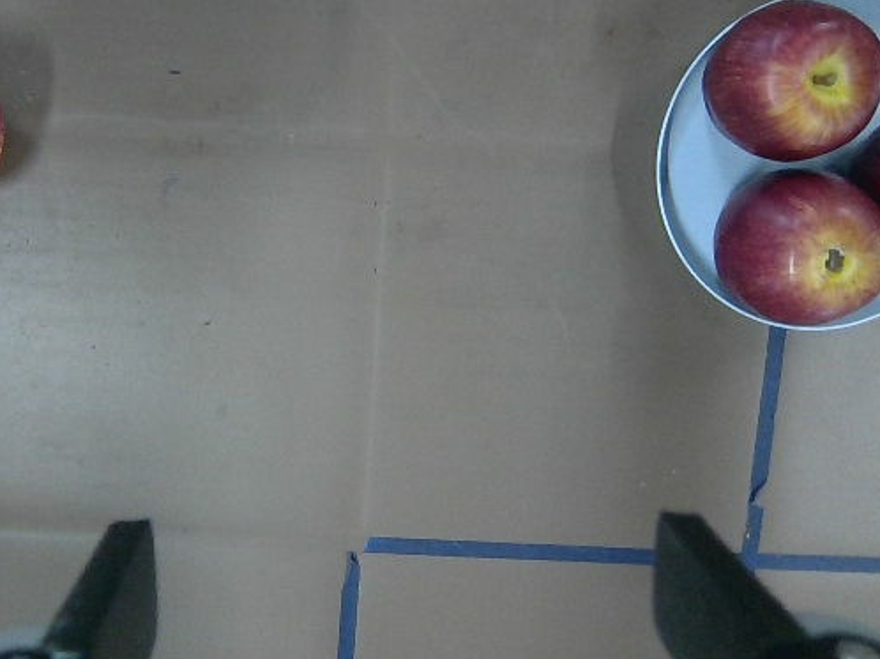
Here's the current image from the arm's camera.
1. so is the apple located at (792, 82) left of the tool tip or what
Nope.
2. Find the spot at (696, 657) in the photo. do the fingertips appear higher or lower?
Higher.
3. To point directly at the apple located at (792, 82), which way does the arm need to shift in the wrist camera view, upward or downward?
Up.
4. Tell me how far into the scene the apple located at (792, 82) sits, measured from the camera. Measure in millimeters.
About 385 mm.
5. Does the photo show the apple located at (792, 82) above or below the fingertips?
Above.
